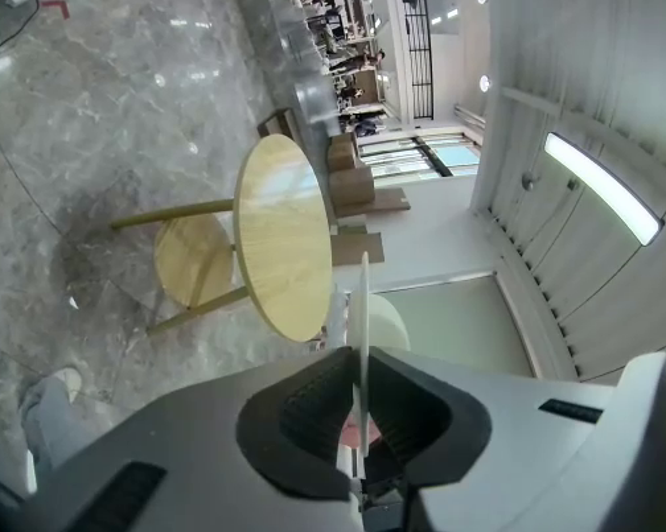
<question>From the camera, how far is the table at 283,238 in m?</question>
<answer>0.46</answer>
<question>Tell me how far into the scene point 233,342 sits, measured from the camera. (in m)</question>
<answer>1.14</answer>
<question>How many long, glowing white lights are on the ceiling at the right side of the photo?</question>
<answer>One</answer>
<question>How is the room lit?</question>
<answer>It is brightly lit, with a long white light glowing on the ceiling.</answer>
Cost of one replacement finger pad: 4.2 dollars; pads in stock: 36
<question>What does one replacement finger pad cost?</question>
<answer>One replacement finger pad costs 4.2 dollars.</answer>
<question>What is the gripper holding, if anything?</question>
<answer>It is holding a thin, flat white object, seen edge-on between its black jaws.</answer>
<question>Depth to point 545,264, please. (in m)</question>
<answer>1.55</answer>
